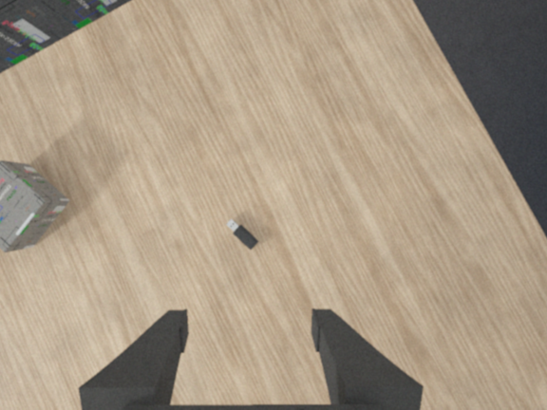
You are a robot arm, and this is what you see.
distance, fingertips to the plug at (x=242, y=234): 21.1 cm
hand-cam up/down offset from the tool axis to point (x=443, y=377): down: 17.6 cm
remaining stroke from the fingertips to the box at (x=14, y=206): 20.7 cm
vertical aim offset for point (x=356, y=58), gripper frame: up: 14.8 cm
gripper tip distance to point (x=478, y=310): 31.2 cm
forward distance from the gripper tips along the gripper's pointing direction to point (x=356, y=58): 26.1 cm
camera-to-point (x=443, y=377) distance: 37.5 cm
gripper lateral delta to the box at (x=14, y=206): left: 25.2 cm
